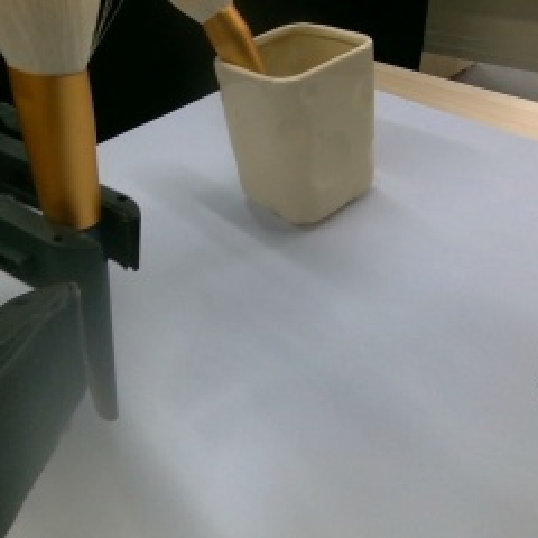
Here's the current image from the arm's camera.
For my lab report, what is the width of the gold ferrule located at (52, 95), in inches? Leave out the unit. 0.7
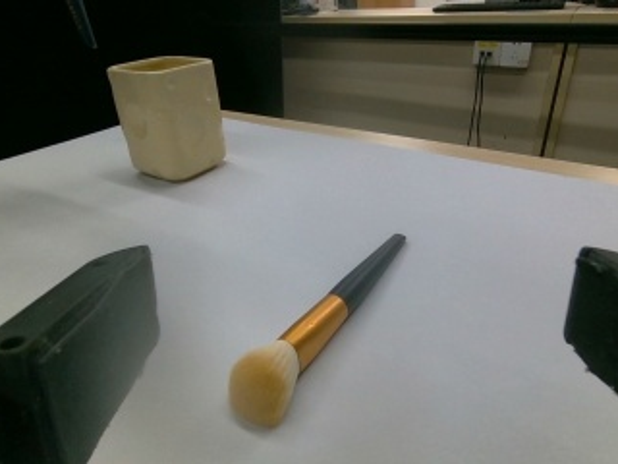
For my lab report, what is the width of the cup located at (165, 87), in inches? Leave out the unit. 3.8
